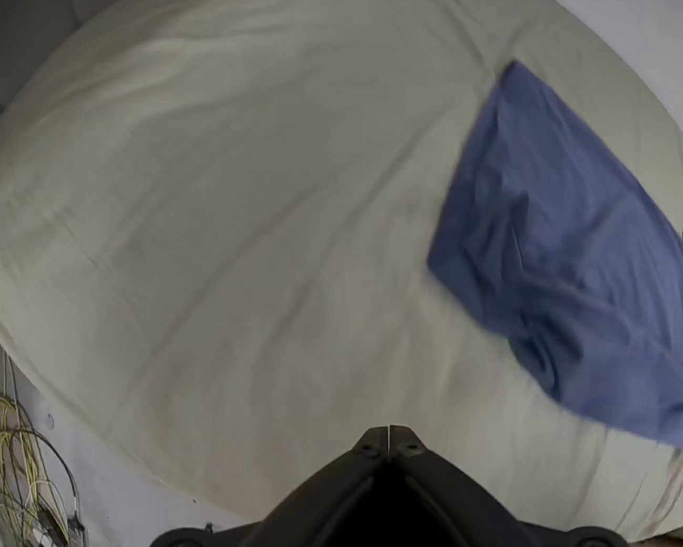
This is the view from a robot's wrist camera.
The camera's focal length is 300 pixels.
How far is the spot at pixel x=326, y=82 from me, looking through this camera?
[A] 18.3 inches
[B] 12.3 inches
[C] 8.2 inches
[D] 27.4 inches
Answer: C
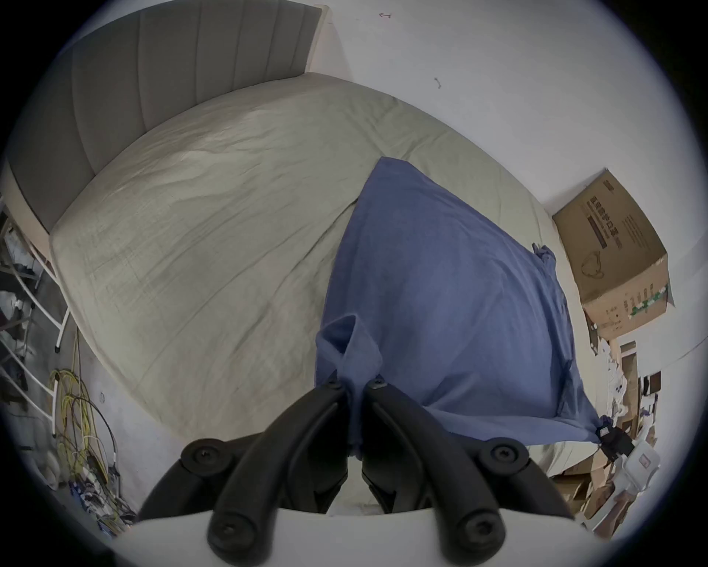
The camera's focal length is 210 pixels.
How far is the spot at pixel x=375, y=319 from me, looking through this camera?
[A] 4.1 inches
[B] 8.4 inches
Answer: B
